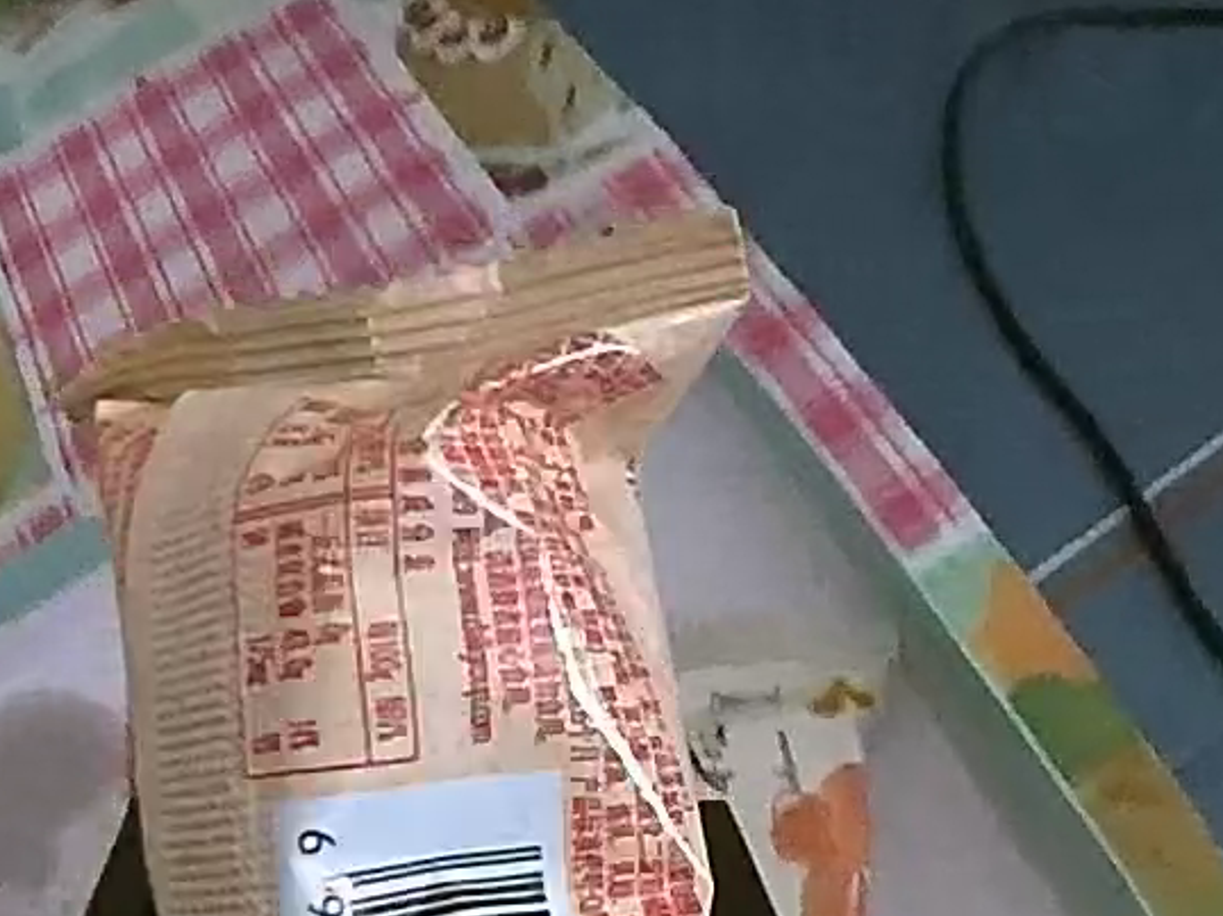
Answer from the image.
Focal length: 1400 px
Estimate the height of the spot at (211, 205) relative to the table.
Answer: Around 0.0 cm
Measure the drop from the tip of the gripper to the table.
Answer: Around 13.1 cm
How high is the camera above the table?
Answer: Around 25.5 cm
